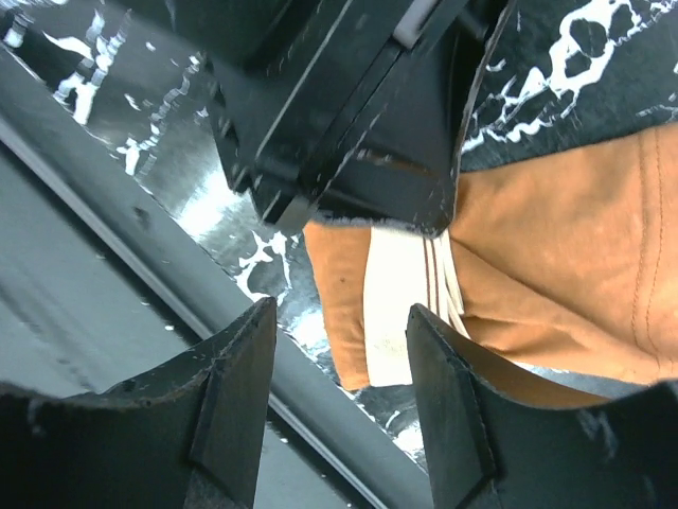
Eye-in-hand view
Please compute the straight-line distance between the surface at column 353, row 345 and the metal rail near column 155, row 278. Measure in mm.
116 millimetres.

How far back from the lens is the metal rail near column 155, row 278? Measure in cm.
22.2 centimetres.

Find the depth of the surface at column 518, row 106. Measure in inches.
6.7 inches.

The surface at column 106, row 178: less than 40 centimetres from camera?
Yes.

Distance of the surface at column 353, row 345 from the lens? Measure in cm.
18.0 centimetres.

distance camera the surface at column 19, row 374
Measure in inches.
9.0 inches.

